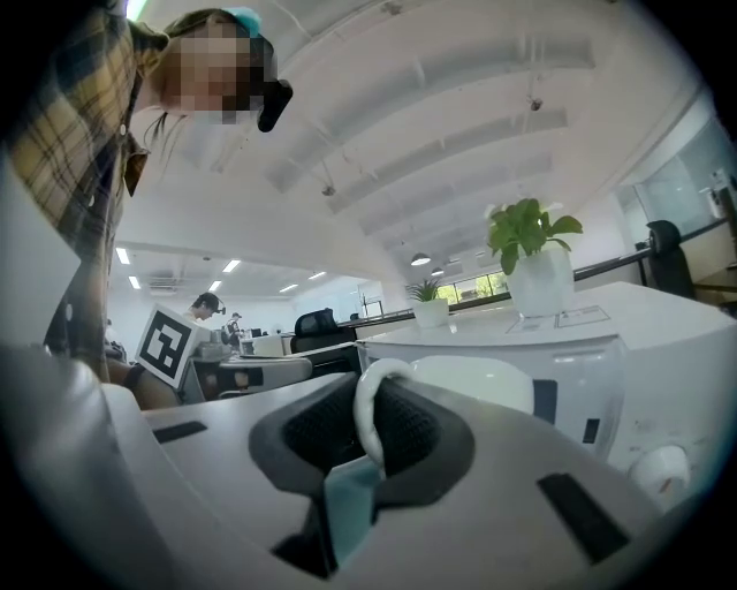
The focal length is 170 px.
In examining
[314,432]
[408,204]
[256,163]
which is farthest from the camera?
[408,204]

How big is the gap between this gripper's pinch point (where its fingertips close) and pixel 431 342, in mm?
111

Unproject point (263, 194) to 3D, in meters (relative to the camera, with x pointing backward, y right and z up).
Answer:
(-2.511, -1.855, 1.681)

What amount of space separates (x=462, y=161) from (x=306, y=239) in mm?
3532

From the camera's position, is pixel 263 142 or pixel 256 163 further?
pixel 256 163

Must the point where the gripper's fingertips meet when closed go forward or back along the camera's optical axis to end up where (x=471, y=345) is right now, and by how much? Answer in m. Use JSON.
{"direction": "forward", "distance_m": 0.036}

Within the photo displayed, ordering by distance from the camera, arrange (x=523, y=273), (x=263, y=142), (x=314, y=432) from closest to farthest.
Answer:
(x=314, y=432) → (x=523, y=273) → (x=263, y=142)

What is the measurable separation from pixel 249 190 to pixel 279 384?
3362 millimetres

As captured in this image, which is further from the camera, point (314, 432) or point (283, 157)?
point (283, 157)

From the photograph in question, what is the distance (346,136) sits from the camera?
206.1 centimetres

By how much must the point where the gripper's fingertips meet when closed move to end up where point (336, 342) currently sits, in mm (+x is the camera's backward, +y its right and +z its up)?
(-1002, -212, -290)

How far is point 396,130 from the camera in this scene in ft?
6.965

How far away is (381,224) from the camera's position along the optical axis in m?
4.531

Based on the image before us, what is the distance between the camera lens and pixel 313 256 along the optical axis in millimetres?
3510

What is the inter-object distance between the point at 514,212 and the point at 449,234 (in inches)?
217.52

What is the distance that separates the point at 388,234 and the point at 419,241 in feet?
3.411

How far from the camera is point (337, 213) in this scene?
392.1cm

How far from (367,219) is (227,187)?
127.46 inches

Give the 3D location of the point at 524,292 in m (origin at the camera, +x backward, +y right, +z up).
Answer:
(-0.155, 0.171, -0.001)

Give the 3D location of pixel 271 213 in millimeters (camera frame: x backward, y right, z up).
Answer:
(-2685, -1745, 1364)

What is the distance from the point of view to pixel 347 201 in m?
3.589

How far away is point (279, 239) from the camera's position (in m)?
2.849

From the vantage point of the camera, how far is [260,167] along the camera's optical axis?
2187mm

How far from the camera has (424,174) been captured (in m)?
3.116

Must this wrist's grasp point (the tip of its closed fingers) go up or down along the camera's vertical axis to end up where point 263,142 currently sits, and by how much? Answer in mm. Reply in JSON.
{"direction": "up", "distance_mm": 2155}

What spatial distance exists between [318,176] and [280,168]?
677 mm

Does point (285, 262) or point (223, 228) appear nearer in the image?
point (223, 228)
